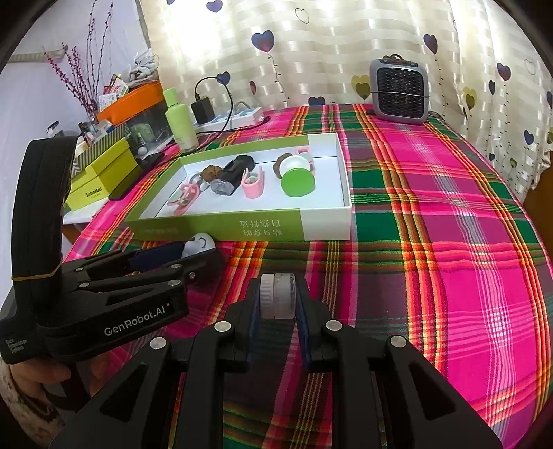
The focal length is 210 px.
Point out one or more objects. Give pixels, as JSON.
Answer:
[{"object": "small clear round jar", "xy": [278, 295]}]

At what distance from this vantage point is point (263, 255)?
17.6 centimetres

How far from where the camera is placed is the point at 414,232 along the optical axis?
155 mm

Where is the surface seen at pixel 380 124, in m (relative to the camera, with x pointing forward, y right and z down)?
(0.335, 0.202, -0.207)

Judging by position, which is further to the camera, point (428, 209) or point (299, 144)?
point (299, 144)

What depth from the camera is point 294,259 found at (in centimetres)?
16.7

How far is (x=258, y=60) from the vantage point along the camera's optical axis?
1.442 feet

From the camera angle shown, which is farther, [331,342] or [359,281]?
[359,281]

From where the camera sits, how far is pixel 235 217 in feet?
0.550

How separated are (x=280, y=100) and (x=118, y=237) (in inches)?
20.86

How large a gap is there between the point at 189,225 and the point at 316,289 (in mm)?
125

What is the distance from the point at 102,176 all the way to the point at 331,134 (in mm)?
503

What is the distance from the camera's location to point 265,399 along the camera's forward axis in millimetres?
98

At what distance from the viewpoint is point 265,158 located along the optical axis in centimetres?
28.0

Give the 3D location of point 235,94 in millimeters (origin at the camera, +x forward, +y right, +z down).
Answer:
(553, -124, -426)

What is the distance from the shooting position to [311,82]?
1.514 feet

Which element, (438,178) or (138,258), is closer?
(138,258)

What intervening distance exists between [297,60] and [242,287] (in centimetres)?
56.2
